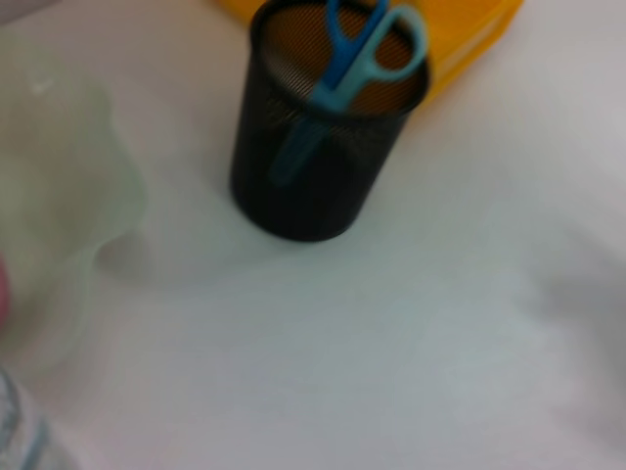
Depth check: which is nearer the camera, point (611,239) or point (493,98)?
The closer one is point (611,239).
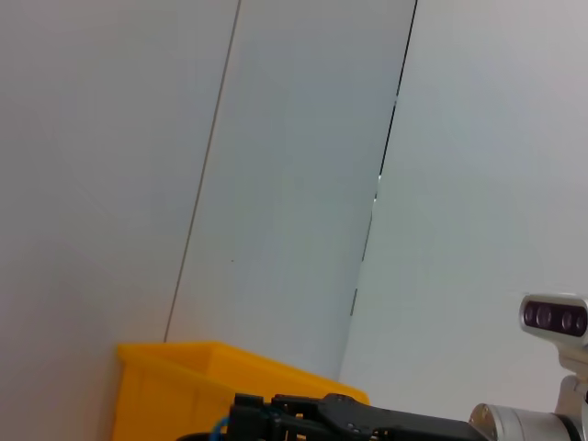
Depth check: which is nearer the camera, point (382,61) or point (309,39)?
The closer one is point (309,39).
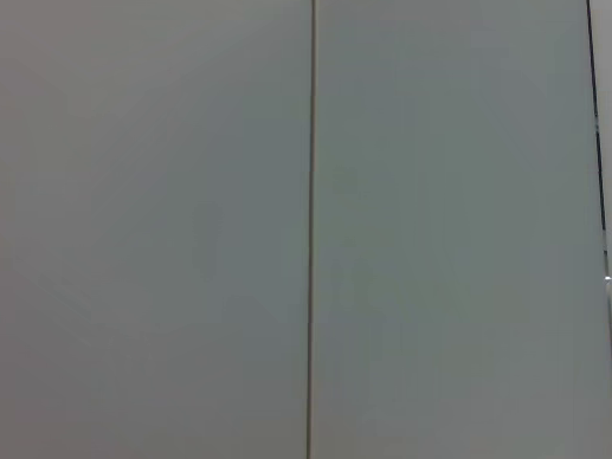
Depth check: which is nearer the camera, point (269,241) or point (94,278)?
The closer one is point (94,278).
